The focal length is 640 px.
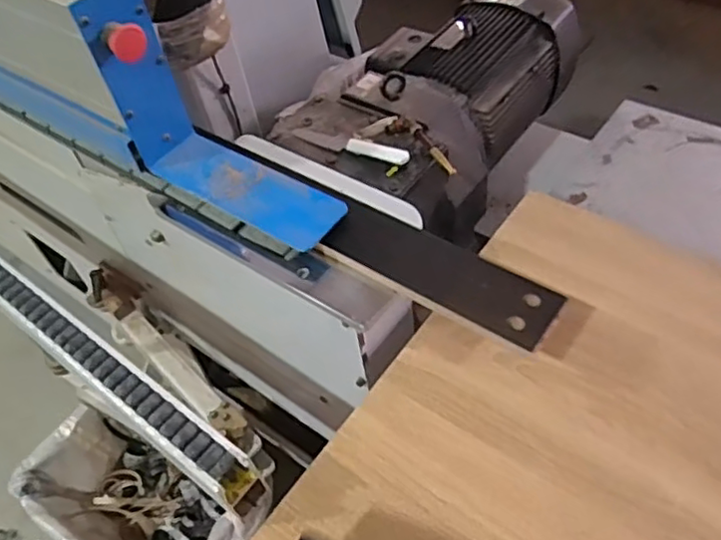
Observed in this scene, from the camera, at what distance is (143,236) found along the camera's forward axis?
3.117ft

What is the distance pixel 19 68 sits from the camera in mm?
815

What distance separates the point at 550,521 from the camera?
24.04 inches

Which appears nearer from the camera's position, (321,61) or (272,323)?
(272,323)

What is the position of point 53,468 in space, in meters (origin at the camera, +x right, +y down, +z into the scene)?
(-0.610, 0.395, 1.270)

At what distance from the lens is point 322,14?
4.416ft

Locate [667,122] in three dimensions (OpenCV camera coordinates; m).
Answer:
(0.453, -0.218, 0.959)

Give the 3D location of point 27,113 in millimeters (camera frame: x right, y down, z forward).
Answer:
(-477, -225, 916)

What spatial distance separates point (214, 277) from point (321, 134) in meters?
0.25

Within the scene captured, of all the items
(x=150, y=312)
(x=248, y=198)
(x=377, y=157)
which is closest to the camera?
(x=248, y=198)

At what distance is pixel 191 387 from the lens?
1031 millimetres

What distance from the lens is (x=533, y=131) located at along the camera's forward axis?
129.2 cm

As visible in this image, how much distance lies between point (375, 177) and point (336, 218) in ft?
0.41

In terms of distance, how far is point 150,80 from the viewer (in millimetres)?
735

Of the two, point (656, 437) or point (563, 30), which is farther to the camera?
point (563, 30)

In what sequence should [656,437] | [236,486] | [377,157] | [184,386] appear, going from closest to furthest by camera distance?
[236,486] < [656,437] < [377,157] < [184,386]

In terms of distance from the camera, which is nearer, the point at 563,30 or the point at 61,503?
the point at 563,30

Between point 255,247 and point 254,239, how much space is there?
1.1cm

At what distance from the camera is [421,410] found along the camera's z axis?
27.59 inches

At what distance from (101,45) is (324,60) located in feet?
2.42

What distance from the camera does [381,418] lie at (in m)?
0.70

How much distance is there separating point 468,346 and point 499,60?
489 mm

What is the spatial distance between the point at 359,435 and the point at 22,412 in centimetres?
119.9
